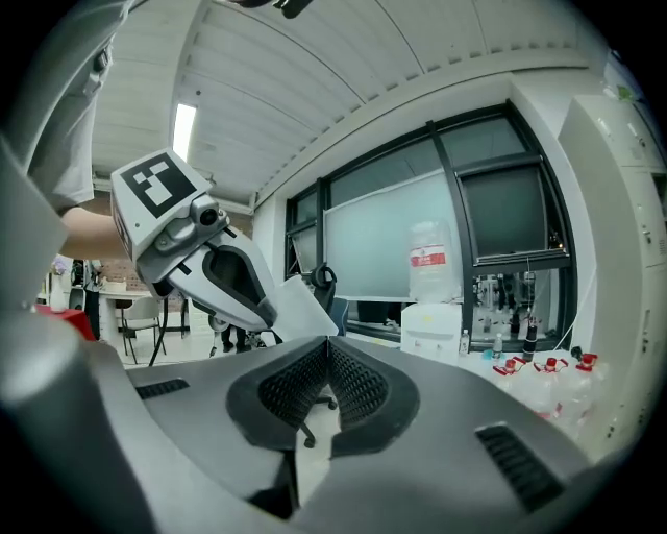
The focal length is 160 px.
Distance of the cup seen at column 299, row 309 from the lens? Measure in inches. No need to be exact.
About 6 in.

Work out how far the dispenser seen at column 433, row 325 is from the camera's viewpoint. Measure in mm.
It's about 658 mm away.

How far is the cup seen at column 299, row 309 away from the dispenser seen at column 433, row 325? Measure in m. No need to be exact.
0.77 m

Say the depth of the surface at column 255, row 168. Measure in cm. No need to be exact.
That's 232 cm.

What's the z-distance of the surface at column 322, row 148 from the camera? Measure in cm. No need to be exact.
The depth is 180 cm.

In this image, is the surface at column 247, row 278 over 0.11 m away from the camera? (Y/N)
Y

